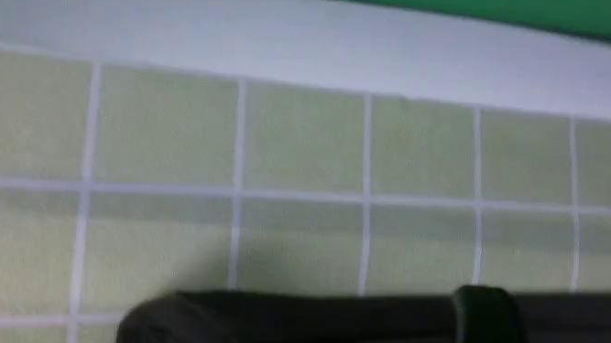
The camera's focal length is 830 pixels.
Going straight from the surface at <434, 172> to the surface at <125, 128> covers twelve centimetres.
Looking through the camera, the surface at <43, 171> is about twenty-five centimetres away.
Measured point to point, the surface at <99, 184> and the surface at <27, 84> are four centimetres apart.
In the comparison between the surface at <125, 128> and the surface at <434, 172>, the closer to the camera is the surface at <125, 128>.
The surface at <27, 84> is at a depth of twenty-five centimetres.
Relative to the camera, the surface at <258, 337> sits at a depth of twenty-seven centimetres.
